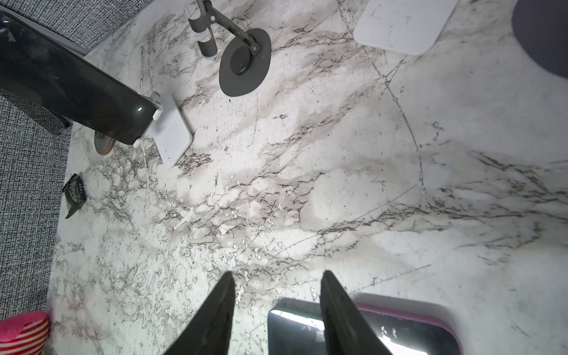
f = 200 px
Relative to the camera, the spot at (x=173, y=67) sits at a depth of 33.6 centimeters.
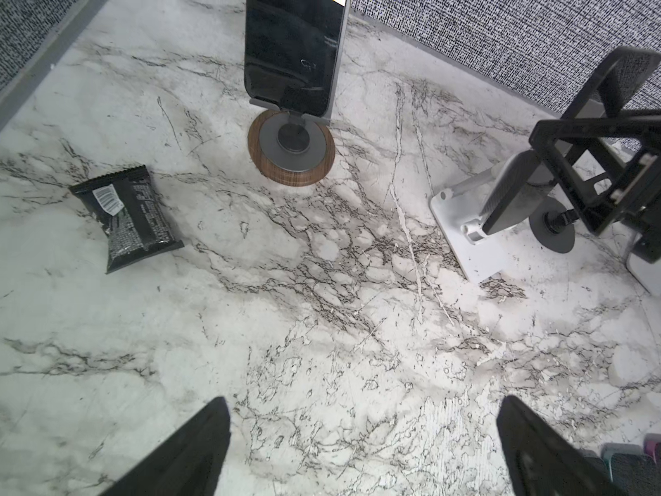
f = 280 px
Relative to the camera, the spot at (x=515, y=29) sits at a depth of 39.9 centimeters.
